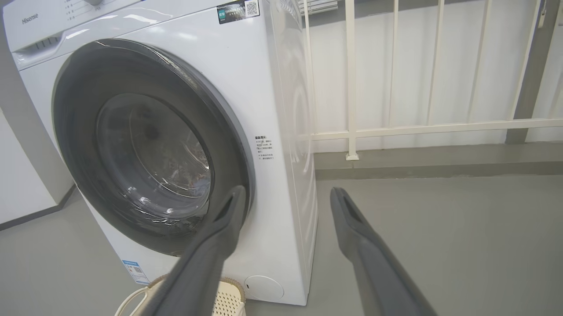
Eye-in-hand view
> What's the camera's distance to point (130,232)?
54.9 centimeters.
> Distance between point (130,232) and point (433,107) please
142.0 centimeters.
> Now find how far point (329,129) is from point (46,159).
198.7 centimeters.
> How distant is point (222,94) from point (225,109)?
3.4 centimeters.
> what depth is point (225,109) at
35.7 centimeters.
